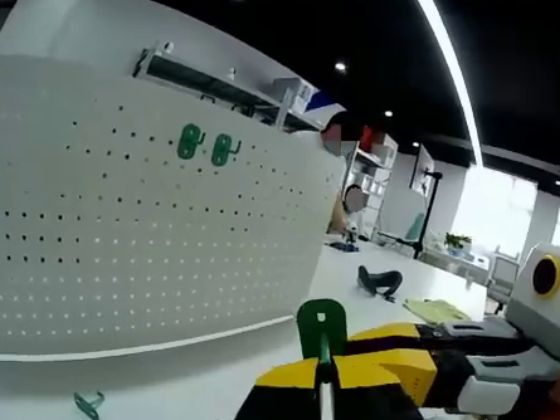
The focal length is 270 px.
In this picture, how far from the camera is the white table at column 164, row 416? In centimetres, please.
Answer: Approximately 22.8 centimetres.
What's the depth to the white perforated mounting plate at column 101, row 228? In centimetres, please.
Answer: Approximately 27.1 centimetres.
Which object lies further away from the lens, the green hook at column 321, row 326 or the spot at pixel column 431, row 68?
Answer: The spot at pixel column 431, row 68.
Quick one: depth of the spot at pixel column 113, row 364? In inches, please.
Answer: Approximately 11.1 inches.
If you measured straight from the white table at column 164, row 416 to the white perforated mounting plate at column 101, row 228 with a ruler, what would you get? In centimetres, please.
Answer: Approximately 23.9 centimetres.
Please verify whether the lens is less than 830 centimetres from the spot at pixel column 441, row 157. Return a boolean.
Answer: True
